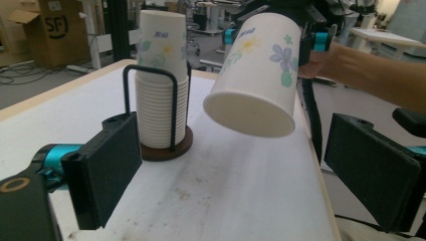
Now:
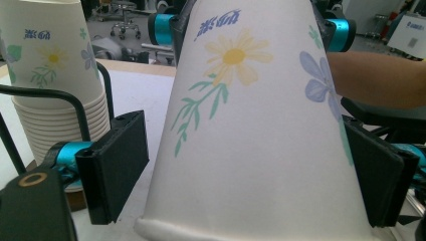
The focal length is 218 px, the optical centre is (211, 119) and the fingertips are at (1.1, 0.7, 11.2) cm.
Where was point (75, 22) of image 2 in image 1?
[181, 28]
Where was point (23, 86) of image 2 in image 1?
[146, 66]
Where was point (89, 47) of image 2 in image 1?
[185, 45]
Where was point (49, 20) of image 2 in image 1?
[169, 26]
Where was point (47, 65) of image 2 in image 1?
[162, 54]
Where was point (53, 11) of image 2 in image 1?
[172, 21]
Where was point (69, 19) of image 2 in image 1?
[179, 26]
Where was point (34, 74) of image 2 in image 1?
[153, 59]
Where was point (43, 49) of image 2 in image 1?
[162, 44]
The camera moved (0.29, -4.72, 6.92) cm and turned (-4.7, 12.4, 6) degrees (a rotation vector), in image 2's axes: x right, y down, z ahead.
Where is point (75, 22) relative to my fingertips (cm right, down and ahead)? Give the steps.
In image 1: (181, 28)
Lens distortion: small
With the camera's turn undone = (181, 28) rotated by (4.7, -12.4, -6) degrees = (117, 6)
Shift in x = 117 - 75 = 42 px
Pixels from centre = 117 - 211 = -94 px
Depth = (focal length · move right - pixels from centre · move ahead) / shift = (218 · 0.29 - (-94) · 6.92) / 42 = (63.22 - (-650.48)) / 42 = 713.7 / 42 = 17.0 cm
Right of the camera ≈ -10.7 cm
Down from the camera ≈ -7.7 cm
From the fingertips = (right, down, depth) - fingertips = (-10.7, -7.7, 17.0) - (1.1, 0.7, 11.2) = (-11.8, -8.4, 5.8) cm
Between the fingers? no
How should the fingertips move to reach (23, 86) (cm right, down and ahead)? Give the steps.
In image 1: (146, 66)
Lens distortion: small
With the camera's turn undone = (146, 66) rotated by (4.7, -12.4, -6) degrees = (81, 51)
Shift in x = 81 - 23 = 58 px
Pixels from centre = 81 - 211 = -130 px
Depth = (focal length · move right - pixels from centre · move ahead) / shift = (218 · 0.29 - (-130) · 6.92) / 58 = (63.22 - (-899.6)) / 58 = 962.82 / 58 = 16.6 cm
Right of the camera ≈ -14.5 cm
Down from the camera ≈ -2.5 cm
From the fingertips = (right, down, depth) - fingertips = (-14.5, -2.5, 16.6) - (1.1, 0.7, 11.2) = (-15.6, -3.2, 5.4) cm
Between the fingers? no
